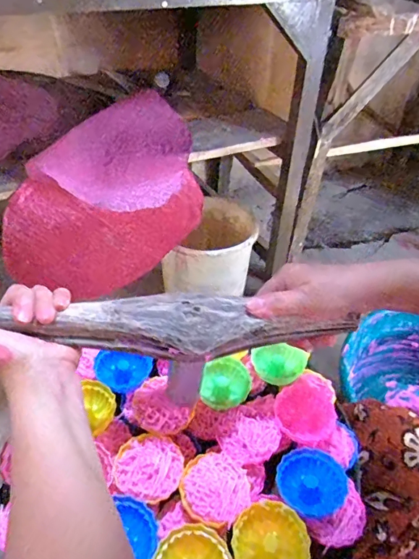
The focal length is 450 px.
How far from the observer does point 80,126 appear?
76.6cm

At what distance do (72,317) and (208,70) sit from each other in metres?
0.81

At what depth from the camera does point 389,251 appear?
55.32 inches

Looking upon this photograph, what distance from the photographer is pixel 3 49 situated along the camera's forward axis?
1.02 metres

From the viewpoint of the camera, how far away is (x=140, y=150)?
0.80 m

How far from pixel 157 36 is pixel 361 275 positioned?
84.4cm

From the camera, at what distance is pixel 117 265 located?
89.6 centimetres

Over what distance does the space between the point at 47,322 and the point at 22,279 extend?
0.49m

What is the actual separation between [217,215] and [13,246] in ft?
1.74

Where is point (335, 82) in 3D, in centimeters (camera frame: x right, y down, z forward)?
(25.1, -39.4, 87.4)

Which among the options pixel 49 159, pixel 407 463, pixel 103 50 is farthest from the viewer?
pixel 103 50

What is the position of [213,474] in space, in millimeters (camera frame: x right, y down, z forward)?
(4, 171, 409)

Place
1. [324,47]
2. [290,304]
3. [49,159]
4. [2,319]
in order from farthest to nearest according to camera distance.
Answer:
[324,47]
[49,159]
[290,304]
[2,319]

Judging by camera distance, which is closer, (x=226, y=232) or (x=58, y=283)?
(x=58, y=283)

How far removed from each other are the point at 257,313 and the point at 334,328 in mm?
79

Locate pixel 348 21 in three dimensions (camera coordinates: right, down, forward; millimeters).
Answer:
(245, -456, 766)

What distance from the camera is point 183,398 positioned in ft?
1.50

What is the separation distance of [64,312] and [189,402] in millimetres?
163

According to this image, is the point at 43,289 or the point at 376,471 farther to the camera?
the point at 376,471

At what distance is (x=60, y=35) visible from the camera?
1.02 meters

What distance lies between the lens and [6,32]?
1.00 meters

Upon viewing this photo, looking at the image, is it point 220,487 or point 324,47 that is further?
point 324,47

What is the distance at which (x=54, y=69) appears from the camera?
3.527 feet
